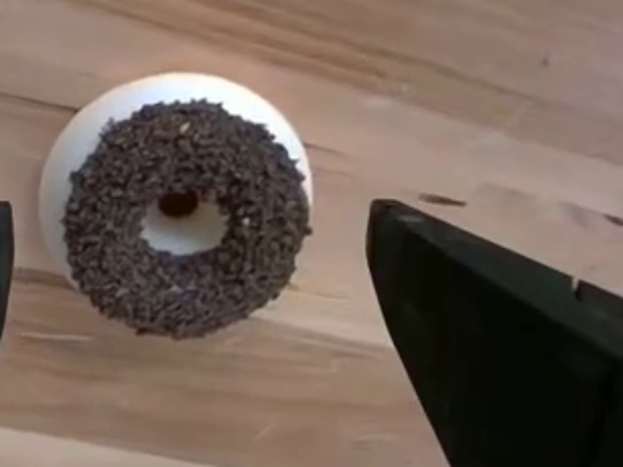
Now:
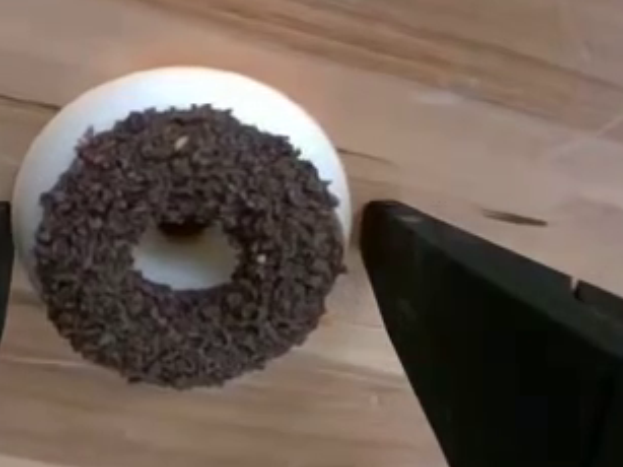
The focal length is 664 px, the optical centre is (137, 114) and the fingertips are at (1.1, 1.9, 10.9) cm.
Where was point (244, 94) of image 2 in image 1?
[230, 93]
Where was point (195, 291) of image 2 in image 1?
[191, 255]
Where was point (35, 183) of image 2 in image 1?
[64, 165]
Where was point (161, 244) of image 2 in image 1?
[161, 219]
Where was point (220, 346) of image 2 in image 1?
[213, 296]
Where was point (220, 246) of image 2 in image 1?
[211, 215]
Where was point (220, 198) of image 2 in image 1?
[215, 171]
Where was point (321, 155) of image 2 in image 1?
[290, 140]
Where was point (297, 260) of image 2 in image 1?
[273, 223]
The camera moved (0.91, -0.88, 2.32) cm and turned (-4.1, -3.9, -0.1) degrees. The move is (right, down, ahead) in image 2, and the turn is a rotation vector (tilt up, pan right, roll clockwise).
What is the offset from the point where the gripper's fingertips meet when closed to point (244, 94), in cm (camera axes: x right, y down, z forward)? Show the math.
Match in image 1: (230, 93)
Lens distortion: small
Corrected for the turn = (230, 93) rotated by (4.1, 3.9, 0.1) degrees = (277, 45)
Shift in y = 45 - 94 = -49 px
Pixels from centre = 45 - 114 = -69 px
Depth = (focal length × move down - pixels from centre × move ahead) / shift = (664 × (-0.88) - (-69) × 2.32) / (-49) = (-584.32 - (-160.08)) / (-49) = -424.24 / (-49) = 8.7 cm
Right of the camera = (x - centre x) × depth / focal length = (244 - 137) × 8.7 / 664 = 1.4 cm
Down from the camera = (y - centre y) × depth / focal length = (94 - 114) × 8.7 / 664 = -0.3 cm
Offset = (right, down, depth) - fingertips = (1.4, -0.3, 8.7) - (1.1, 1.9, 10.9) = (0.3, -2.2, -2.2) cm
Between the fingers? no
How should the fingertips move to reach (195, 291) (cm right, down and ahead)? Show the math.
Match in image 1: (191, 255)
Lens distortion: small
Corrected for the turn = (191, 255) rotated by (4.1, 3.9, 0.1) degrees = (236, 207)
Shift in y = 207 - 291 = -84 px
Pixels from centre = 207 - 114 = 93 px
Depth = (focal length × move down - pixels from centre × move ahead) / shift = (664 × (-0.88) - 93 × 2.32) / (-84) = (-584.32 - 215.76) / (-84) = -800.08 / (-84) = 9.5 cm
Right of the camera = (x - centre x) × depth / focal length = (195 - 137) × 9.5 / 664 = 0.8 cm
Down from the camera = (y - centre y) × depth / focal length = (291 - 114) × 9.5 / 664 = 2.5 cm
Offset = (right, down, depth) - fingertips = (0.8, 2.5, 9.5) - (1.1, 1.9, 10.9) = (-0.3, 0.6, -1.4) cm
Between the fingers? yes
